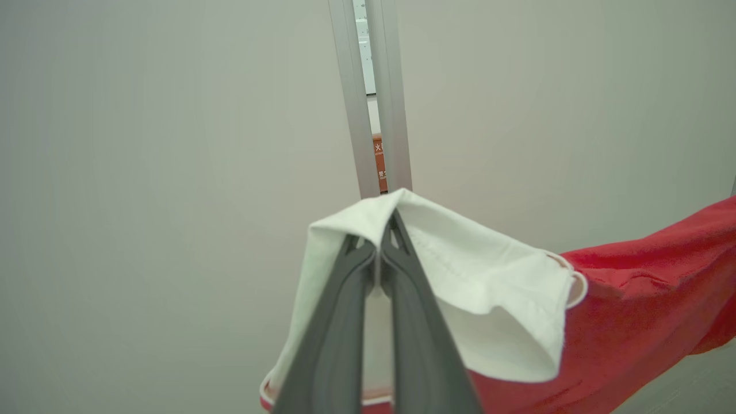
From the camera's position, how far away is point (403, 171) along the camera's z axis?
1.405ft

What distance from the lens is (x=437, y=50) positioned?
0.40 meters

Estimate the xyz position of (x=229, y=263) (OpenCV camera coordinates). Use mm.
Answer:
(-198, 94, 400)

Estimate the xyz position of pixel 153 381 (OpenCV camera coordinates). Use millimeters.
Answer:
(-331, 285, 415)

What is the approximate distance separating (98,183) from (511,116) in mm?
587

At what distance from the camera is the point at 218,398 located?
17.72 inches

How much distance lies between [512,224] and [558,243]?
4.90 inches

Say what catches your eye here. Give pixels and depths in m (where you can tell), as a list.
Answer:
- metal post [390, 98]: 0.397 m
- garment [644, 287]
- white sleeve [489, 287]

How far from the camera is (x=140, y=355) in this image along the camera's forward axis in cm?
40.0

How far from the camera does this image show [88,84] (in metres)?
0.31

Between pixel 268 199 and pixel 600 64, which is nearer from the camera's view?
pixel 268 199

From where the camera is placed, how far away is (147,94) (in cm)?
32.6

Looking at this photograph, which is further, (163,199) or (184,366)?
(184,366)

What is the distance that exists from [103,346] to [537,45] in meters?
0.79

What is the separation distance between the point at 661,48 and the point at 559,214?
0.36 meters

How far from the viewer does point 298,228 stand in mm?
412

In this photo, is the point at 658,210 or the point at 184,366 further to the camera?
the point at 658,210

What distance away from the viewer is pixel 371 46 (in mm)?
379
